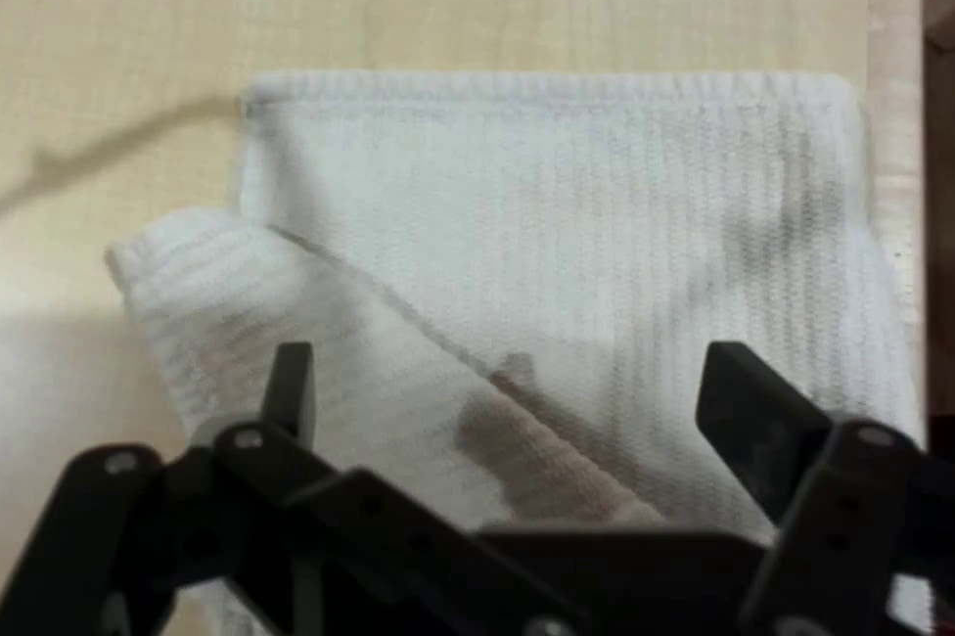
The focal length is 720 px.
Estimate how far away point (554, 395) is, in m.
0.224
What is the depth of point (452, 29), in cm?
26.1
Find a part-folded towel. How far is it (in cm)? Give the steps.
Position in the image: (559, 203)
Edge pixels: (126, 305), (901, 308)
Apparent span = sqrt((901 - 126)^2 + (308 - 305)^2) = 775 px
Physical span: about 25.0 cm
Depth = focal length * physical span / apparent span = 720 * 25.0 / 775 = 23.2 cm
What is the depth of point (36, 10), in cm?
27.4
